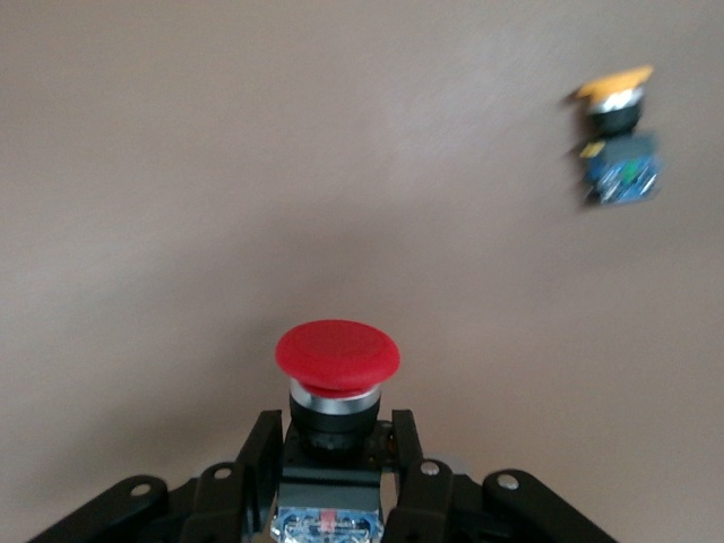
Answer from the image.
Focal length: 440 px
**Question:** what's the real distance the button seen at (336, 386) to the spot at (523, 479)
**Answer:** I get 0.055 meters.

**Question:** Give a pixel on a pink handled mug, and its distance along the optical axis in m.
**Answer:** There isn't a pink handled mug in this view.

